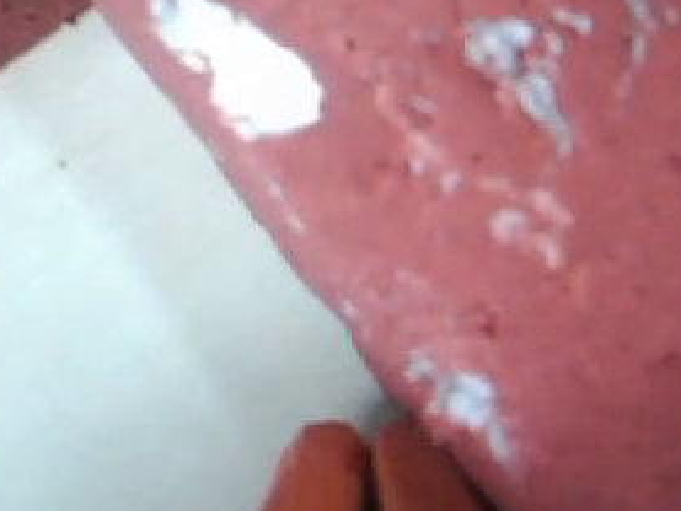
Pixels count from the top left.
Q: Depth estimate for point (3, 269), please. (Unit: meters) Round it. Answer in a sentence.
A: The camera is separated from point (3, 269) by 0.13 meters.
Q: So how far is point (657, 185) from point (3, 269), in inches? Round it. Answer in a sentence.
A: distance from point (657, 185) to point (3, 269) is roughly 3 inches
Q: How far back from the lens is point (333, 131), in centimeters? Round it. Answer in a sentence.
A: Point (333, 131) lies at roughly 9 centimeters from the camera.
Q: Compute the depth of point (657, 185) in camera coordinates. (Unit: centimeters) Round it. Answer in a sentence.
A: The estimated depth of point (657, 185) from the camera is 9 centimeters.
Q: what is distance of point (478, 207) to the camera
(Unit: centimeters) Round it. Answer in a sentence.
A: The camera sees point (478, 207) at a depth of 9 centimeters.
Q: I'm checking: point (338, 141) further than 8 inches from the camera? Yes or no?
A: no
